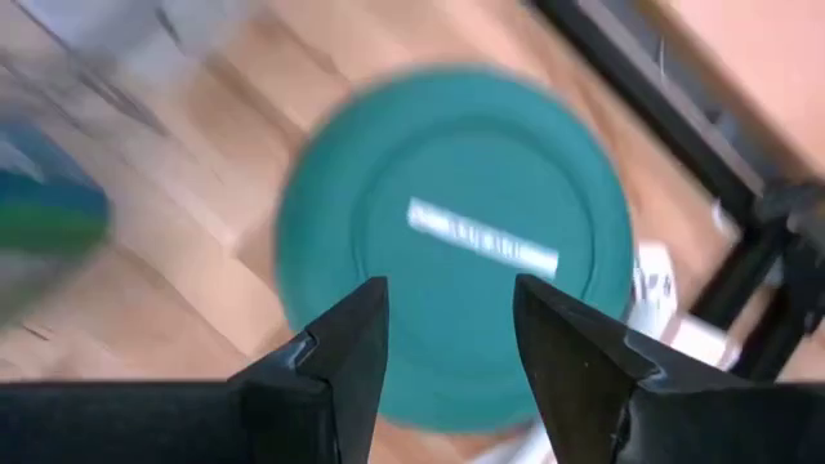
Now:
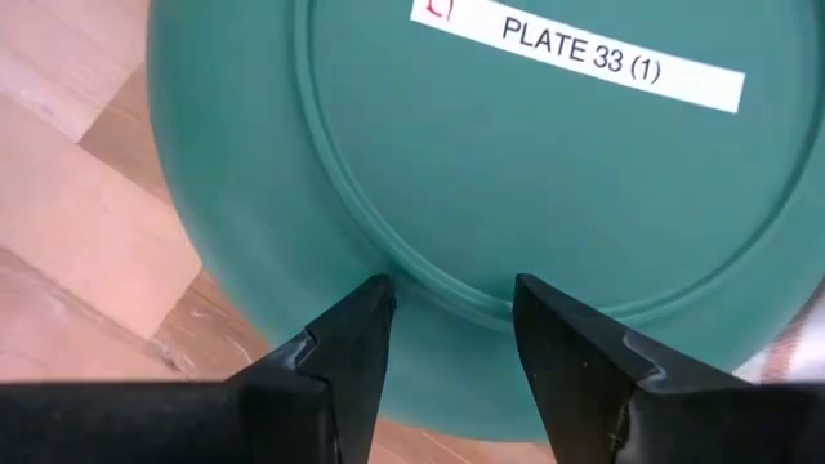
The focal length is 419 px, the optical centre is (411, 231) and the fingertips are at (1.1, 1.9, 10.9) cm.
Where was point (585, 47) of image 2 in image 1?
[485, 237]
